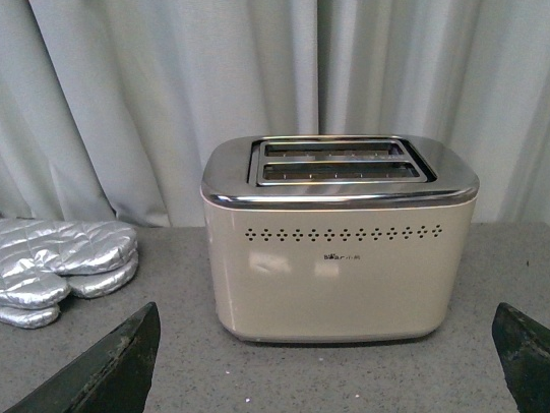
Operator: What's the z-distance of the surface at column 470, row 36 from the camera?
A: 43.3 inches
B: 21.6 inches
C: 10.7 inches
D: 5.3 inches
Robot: B: 21.6 inches
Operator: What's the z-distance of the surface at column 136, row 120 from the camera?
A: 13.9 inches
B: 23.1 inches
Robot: B: 23.1 inches
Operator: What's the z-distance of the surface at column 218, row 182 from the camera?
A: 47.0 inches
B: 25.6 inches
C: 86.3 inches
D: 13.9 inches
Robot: D: 13.9 inches
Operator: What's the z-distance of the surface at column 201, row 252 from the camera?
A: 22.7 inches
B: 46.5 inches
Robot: A: 22.7 inches
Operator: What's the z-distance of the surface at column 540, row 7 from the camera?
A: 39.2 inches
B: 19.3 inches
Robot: B: 19.3 inches
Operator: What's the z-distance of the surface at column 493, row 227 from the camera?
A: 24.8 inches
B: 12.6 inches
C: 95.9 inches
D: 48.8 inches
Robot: A: 24.8 inches
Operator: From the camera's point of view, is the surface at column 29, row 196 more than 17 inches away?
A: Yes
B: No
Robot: A: Yes
